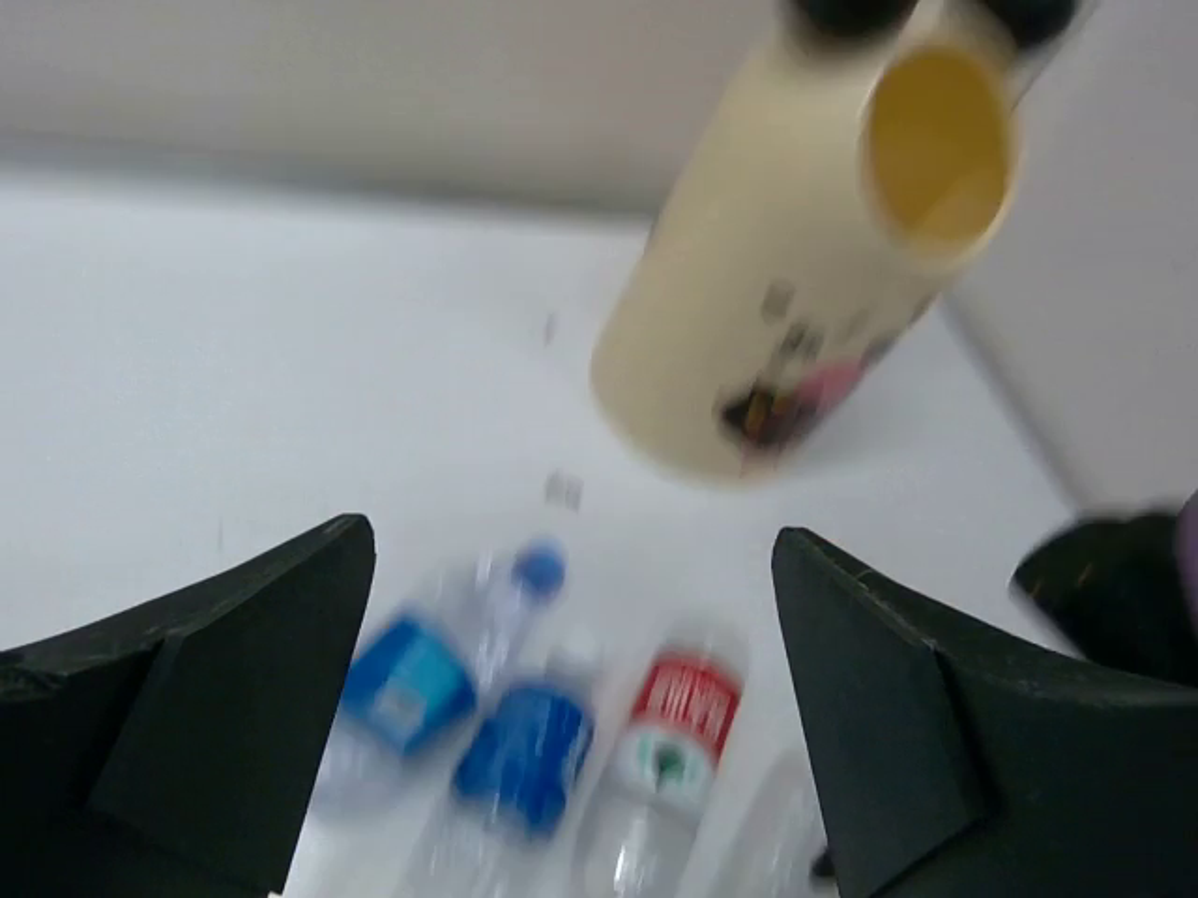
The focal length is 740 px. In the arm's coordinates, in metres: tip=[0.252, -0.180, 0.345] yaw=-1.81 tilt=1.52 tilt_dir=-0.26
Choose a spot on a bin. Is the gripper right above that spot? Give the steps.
Bin: at (787, 281)
Where the gripper would land: (385, 824)
Error right in the picture ≈ 0.171 m
Error up in the picture ≈ 0.282 m
Picture right, in the arm's axes = (cos(yaw), sin(yaw)) = (cos(-1.81), sin(-1.81)) = (-0.237, -0.972)
Picture up, in the arm's axes = (-sin(yaw), cos(yaw)) = (0.972, -0.237)
Move = error right · picture right + error up · picture up = 0.171 · (-0.237, -0.972) + 0.282 · (0.972, -0.237) = (0.234, -0.233) m
Target = tip + move = (0.252, -0.180) + (0.234, -0.233) = (0.486, -0.413) m
Distance to move = √(0.234² + (-0.233)²) = 0.330 m
Lined up (within 0.02 m)? 0.330 ≥ 0.02, so no
